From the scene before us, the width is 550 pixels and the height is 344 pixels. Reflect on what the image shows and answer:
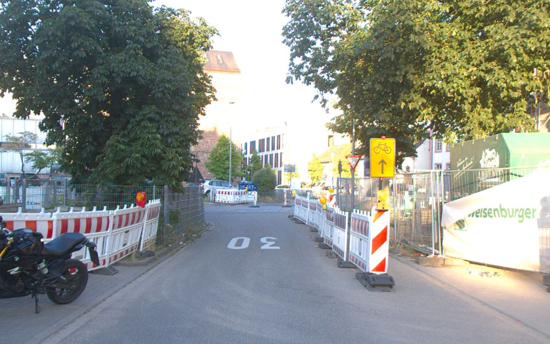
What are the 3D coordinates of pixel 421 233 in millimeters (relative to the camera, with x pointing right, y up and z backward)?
(4193, -1662, -17444)

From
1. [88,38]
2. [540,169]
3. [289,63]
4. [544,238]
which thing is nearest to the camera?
[544,238]

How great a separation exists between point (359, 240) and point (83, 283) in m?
5.81

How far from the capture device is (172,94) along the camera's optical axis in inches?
682

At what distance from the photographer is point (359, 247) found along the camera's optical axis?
12.1 metres

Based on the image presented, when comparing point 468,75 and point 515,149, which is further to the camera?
point 468,75

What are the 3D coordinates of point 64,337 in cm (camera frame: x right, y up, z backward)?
(-219, -164, -630)

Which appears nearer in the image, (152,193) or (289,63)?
(152,193)

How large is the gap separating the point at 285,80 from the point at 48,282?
35.4 ft

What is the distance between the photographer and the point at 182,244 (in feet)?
55.1

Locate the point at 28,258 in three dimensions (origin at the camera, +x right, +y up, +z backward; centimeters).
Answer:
(-299, -100, -735)

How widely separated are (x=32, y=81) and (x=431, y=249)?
1180 centimetres

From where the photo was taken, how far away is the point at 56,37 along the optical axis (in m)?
14.3

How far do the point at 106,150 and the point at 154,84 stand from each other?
2.17 metres

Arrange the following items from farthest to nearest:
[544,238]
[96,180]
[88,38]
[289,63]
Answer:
1. [289,63]
2. [96,180]
3. [88,38]
4. [544,238]

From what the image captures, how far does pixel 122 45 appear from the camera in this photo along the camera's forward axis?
56.0 feet

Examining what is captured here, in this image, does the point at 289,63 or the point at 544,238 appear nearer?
the point at 544,238

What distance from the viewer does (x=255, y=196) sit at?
156ft

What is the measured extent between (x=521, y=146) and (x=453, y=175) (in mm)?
4035

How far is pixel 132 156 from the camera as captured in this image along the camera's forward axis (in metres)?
15.3

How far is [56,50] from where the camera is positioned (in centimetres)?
1469

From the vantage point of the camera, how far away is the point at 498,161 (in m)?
12.5

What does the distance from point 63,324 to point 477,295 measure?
19.7ft
